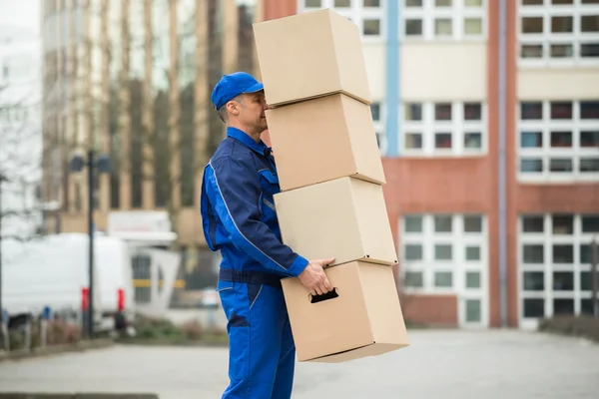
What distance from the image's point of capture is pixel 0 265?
1383 inches

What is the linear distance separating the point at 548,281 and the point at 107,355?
26.9m

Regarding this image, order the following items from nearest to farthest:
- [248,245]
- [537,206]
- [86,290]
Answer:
[248,245], [86,290], [537,206]

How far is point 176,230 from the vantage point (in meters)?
69.3

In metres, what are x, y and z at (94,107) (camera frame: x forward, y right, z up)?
(73.91, -8.57, 3.86)

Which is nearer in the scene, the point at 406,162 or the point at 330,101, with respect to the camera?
the point at 330,101

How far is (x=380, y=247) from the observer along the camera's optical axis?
7933mm

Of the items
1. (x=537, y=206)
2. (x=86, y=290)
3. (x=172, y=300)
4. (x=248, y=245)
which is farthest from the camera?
(x=537, y=206)

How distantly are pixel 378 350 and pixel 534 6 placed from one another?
45.7m

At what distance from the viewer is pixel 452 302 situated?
51.7 metres

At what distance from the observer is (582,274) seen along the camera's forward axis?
5153cm

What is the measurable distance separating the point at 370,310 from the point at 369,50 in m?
45.1

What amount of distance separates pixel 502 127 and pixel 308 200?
44.4m

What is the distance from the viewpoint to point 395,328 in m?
7.89

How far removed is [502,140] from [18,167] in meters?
25.6

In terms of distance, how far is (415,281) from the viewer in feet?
169

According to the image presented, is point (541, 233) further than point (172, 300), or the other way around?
point (541, 233)

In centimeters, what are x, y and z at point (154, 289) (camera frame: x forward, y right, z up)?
(4142, -340, -212)

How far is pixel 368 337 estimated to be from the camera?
7529mm

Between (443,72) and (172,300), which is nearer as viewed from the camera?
(172,300)

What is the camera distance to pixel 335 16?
806 centimetres

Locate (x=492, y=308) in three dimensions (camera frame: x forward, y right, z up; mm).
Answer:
(51951, 5673, -3211)

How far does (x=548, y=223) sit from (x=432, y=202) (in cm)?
345
